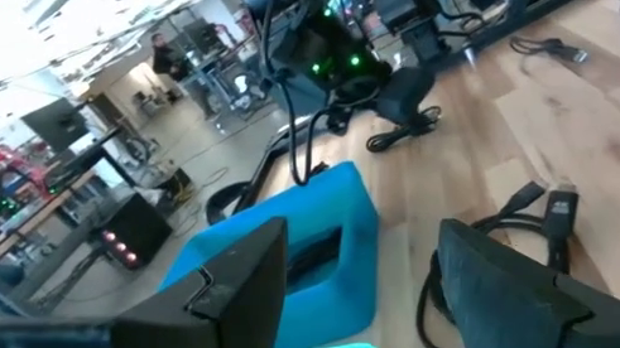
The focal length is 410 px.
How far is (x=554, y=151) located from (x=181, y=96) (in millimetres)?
5335

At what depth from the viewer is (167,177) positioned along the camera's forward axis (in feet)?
15.111

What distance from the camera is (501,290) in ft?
0.243

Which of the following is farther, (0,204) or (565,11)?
(0,204)

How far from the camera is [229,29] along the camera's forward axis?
16.696 ft

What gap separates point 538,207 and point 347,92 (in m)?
0.235

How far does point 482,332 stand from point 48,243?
12.815 ft

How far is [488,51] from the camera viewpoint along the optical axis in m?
0.651

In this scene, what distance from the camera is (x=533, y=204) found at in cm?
33.3

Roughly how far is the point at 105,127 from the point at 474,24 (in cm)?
445.9

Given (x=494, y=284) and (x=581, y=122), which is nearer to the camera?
(x=494, y=284)

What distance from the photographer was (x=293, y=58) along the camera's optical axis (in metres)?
0.399

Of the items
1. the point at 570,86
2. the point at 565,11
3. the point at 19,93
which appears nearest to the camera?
the point at 570,86

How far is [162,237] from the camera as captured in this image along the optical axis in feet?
12.267

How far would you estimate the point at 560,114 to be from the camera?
1.337ft

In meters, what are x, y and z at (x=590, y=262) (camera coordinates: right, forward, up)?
(0.189, 0.262, -0.060)

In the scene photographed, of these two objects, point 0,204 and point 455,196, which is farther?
point 0,204

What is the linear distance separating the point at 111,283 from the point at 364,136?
3635 millimetres

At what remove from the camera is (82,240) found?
3.494 meters

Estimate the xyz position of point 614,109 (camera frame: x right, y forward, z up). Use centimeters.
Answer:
(28.5, 36.3, 6.1)

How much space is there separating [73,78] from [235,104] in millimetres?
1799

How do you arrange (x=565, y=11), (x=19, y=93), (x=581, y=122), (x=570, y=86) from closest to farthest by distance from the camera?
(x=581, y=122)
(x=570, y=86)
(x=565, y=11)
(x=19, y=93)

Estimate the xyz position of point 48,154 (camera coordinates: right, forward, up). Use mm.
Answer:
(-2299, 3715, 173)
